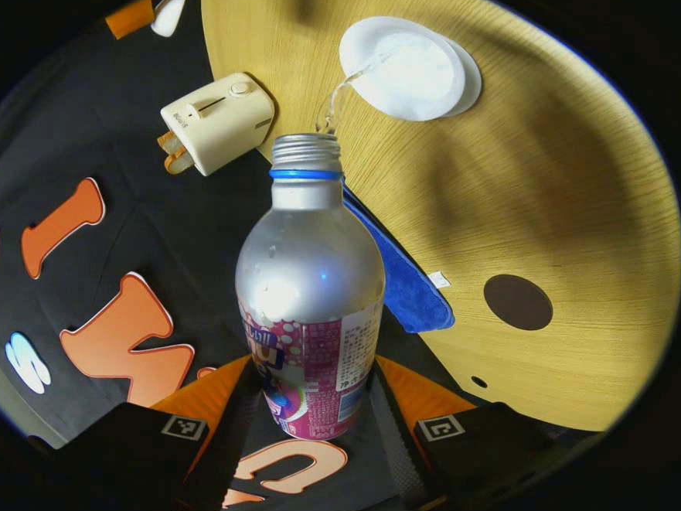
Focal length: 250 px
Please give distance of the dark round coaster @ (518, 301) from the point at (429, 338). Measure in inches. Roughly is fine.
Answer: 14 in.
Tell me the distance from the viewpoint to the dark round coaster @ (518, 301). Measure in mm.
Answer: 285 mm.
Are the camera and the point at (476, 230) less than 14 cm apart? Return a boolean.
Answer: False
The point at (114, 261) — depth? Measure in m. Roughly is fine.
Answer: 0.42 m.
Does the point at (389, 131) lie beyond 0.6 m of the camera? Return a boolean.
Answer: False
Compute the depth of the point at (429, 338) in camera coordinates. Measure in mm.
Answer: 594 mm.
